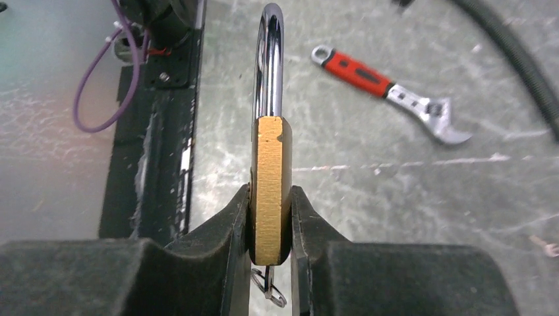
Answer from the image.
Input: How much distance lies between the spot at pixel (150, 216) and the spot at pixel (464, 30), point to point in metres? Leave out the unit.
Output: 0.550
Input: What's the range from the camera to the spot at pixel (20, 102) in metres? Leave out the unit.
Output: 0.461
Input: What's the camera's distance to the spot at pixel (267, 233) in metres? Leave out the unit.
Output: 0.086
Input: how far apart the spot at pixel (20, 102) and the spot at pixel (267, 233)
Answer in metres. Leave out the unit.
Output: 0.579
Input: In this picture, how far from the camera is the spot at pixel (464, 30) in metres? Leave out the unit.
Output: 0.451
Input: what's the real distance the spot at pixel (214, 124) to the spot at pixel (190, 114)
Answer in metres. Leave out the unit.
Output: 0.042
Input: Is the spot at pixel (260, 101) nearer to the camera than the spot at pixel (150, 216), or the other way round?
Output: spot at pixel (260, 101)
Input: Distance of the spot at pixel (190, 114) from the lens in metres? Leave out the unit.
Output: 0.434
